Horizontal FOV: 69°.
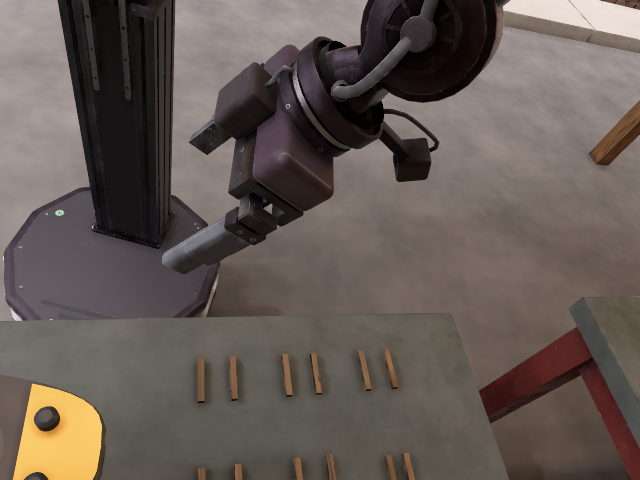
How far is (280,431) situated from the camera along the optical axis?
57.4 centimetres

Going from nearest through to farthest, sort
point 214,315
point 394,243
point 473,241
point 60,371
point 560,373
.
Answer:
point 60,371 < point 560,373 < point 214,315 < point 394,243 < point 473,241

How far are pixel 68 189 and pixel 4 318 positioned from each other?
1.636 ft

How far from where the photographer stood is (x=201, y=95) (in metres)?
2.085

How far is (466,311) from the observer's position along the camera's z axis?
1745mm

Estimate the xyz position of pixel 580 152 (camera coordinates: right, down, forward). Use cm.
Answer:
(148.1, -49.8, 265.1)

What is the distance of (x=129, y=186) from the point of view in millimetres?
1095

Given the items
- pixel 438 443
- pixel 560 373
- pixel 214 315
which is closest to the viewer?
pixel 438 443

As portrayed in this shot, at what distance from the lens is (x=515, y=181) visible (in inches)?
91.34

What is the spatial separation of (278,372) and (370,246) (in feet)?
4.036

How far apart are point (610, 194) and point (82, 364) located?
2.675 meters

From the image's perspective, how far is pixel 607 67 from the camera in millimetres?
3491

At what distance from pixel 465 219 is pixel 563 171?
2.743 ft

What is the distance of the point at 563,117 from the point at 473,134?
791 mm

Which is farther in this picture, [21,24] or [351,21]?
[351,21]

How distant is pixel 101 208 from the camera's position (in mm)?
1182

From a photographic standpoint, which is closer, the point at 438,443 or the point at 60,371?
the point at 60,371

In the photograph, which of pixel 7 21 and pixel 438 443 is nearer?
pixel 438 443

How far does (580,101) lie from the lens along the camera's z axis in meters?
3.036

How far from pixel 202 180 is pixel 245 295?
1.714 feet

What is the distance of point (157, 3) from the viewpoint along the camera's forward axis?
2.542 ft

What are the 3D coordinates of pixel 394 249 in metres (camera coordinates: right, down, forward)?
(0.293, 0.037, 1.837)

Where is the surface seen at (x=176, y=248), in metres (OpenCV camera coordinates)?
(-0.098, 0.006, 0.320)
